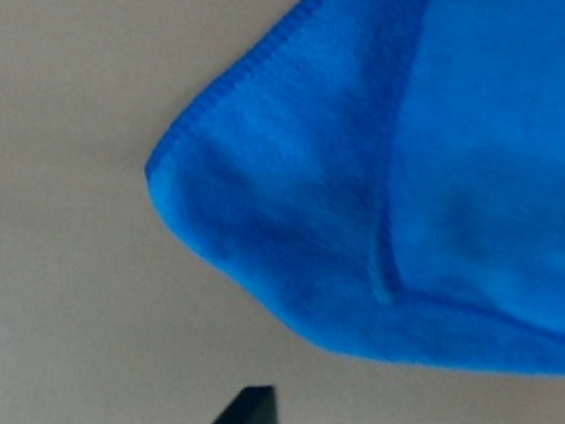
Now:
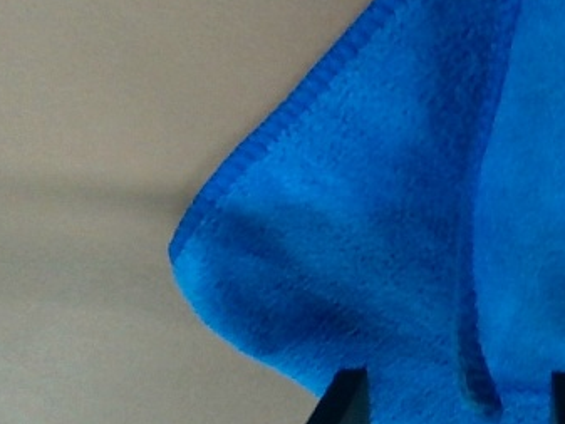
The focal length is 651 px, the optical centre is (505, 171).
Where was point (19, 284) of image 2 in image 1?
[13, 193]
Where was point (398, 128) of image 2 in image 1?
[338, 75]
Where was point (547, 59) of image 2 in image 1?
[452, 28]
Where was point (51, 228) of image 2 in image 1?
[47, 145]
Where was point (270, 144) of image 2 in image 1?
[237, 83]
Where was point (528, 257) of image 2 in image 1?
[435, 187]
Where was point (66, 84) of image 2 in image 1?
[77, 24]
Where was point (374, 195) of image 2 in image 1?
[317, 129]
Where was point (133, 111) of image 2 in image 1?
[129, 50]
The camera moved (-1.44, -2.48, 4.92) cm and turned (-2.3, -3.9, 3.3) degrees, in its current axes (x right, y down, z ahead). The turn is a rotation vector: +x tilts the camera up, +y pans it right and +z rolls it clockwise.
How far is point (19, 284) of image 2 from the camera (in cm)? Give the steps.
Same point in image 1: (13, 193)
Lens distortion: too large to triangulate
Depth by eye: about 18.7 cm
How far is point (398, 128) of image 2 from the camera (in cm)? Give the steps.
Same point in image 1: (338, 75)
Lens distortion: small
With the camera's turn undone = (338, 75) rotated by (2.3, 3.9, -3.3) degrees = (378, 58)
Parallax in y = 58 - 128 = -70 px
Pixels from centre = 58 - 171 = -113 px
Depth = (focal length * move down - pixels from centre * move ahead) / parallax = (651 * (-2.48) - (-113) * 4.92) / (-70) = (-1614.48 - (-555.96)) / (-70) = -1058.52 / (-70) = 15.1 cm
